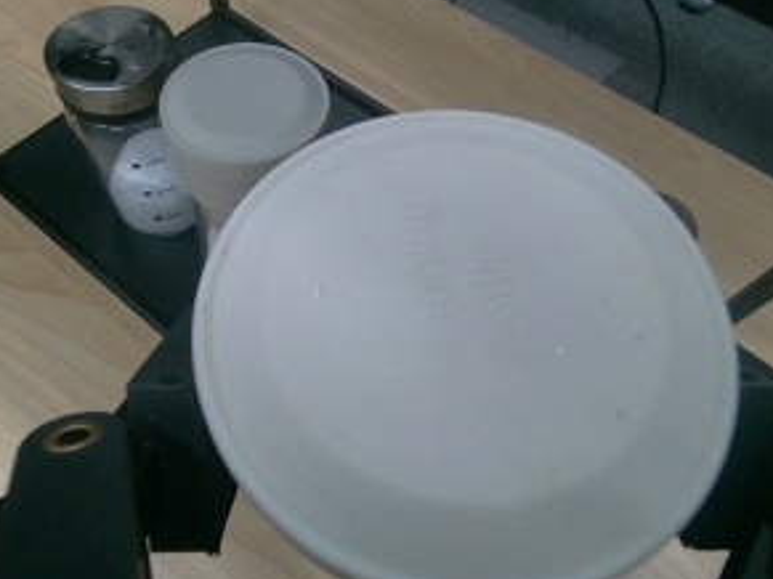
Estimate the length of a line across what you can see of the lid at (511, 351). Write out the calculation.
Real size ~ 6.7 cm
Edge pixels: (195, 351), (734, 351)
Size in pixels = 734 - 195 = 539 px
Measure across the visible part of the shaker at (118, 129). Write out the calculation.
Real size ~ 11.6 cm
Edge pixels: (105, 9), (130, 225)
Size in pixels = sqrt((130 - 105)**2 + (225 - 9)**2) = 217 px
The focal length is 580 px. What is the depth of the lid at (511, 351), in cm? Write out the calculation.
Distance = focal length * real size / size in pixels = 580 * 6.7 / 539 = 7.2 cm
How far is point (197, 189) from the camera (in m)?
0.211
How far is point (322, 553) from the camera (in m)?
0.061
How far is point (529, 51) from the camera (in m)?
0.449
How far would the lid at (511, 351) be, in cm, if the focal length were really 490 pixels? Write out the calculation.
Distance = focal length * real size / size in pixels = 490 * 6.7 / 539 = 6.1 cm
